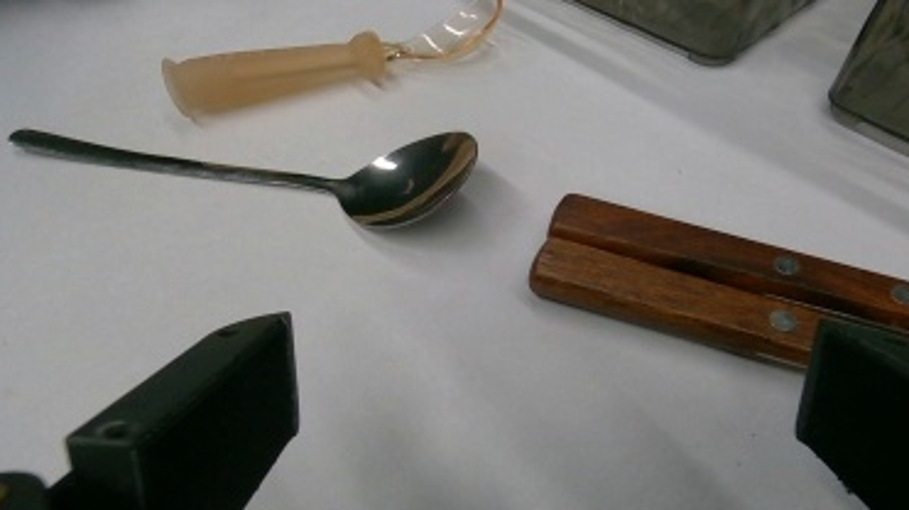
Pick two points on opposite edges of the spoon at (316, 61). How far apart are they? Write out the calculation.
Real size ≈ 12.3 cm
Edges: (169, 90), (491, 27)
Size in the image = sqrt((491 - 169)^2 + (90 - 27)^2) = 328 px
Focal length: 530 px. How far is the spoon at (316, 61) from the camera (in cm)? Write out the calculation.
Distance = focal length * real size / size in the image = 530 * 12.3 / 328 = 19.9 cm
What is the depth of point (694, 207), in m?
0.158
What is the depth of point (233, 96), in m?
0.197
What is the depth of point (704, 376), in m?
0.127
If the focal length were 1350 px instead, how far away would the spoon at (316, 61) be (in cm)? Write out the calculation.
Distance = focal length * real size / size in the image = 1350 * 12.3 / 328 = 50.6 cm
